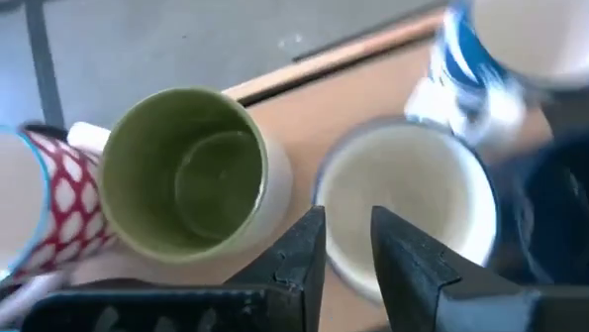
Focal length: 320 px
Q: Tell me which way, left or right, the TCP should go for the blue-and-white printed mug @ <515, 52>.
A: right
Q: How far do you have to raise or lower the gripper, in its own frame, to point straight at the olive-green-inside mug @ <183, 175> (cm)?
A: down by 3.8 cm
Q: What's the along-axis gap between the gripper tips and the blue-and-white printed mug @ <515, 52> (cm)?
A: 7.1 cm
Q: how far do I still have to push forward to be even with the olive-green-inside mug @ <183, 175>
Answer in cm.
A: 13.2 cm
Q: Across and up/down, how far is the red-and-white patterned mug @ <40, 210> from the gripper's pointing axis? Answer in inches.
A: left by 5.9 in, down by 0.8 in
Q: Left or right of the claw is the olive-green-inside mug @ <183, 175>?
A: left
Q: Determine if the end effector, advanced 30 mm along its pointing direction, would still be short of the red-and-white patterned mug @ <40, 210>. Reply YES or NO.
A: YES
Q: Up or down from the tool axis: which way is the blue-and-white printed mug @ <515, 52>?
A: up
